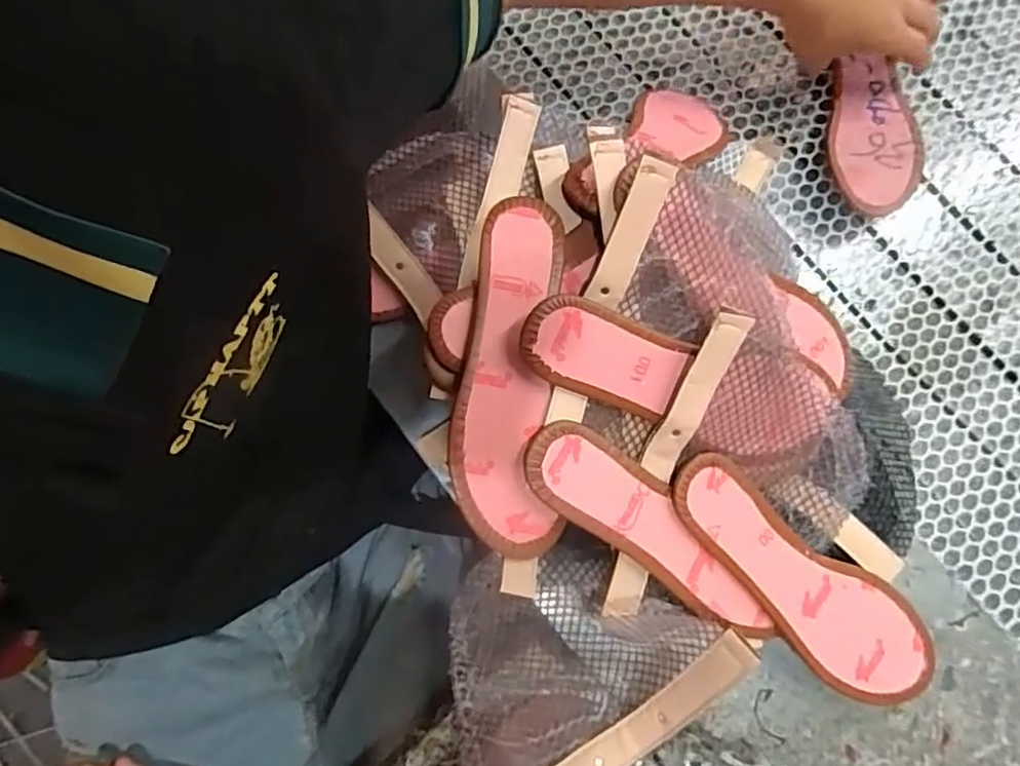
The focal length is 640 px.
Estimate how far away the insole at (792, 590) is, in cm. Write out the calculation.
Opposite edges: (687, 462), (918, 693)
True size ≈ 22.1 cm
Size in the image = √((918 − 687)² + (693 − 462)²) = 327 px
Distance from the camera = focal length × true size / size in the image = 640 × 22.1 / 327 = 43.3 cm
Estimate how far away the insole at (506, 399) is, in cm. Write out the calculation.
Opposite edges: (504, 200), (506, 557)
True size ≈ 23.0 cm
Size in the image = √((506 − 504)² + (557 − 200)²) = 357 px
Distance from the camera = focal length × true size / size in the image = 640 × 23.0 / 357 = 41.2 cm
